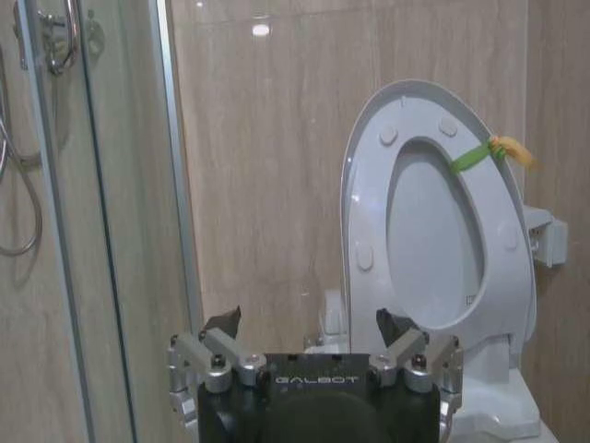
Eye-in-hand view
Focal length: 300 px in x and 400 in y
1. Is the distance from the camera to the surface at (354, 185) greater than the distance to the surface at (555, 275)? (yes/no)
No
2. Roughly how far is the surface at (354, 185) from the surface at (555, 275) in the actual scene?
~0.71 meters
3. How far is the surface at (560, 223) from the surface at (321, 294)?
~0.69 meters
